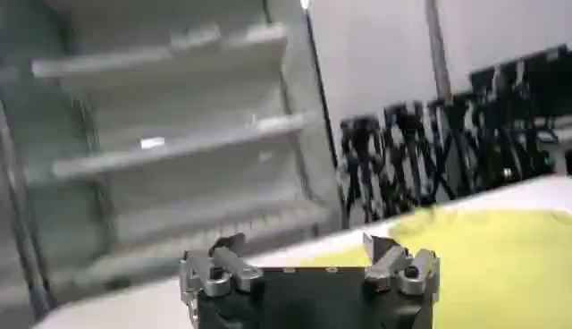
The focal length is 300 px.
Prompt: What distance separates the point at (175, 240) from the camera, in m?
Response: ~1.134 m.

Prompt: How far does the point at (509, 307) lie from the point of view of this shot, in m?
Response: ~0.322 m.

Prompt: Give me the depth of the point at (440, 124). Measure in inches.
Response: ~62.3 in.

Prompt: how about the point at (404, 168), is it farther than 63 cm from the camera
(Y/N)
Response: Y.

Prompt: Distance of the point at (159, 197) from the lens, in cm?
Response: ~135.4 cm.

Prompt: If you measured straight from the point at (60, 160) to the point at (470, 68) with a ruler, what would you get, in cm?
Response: ~229.1 cm.

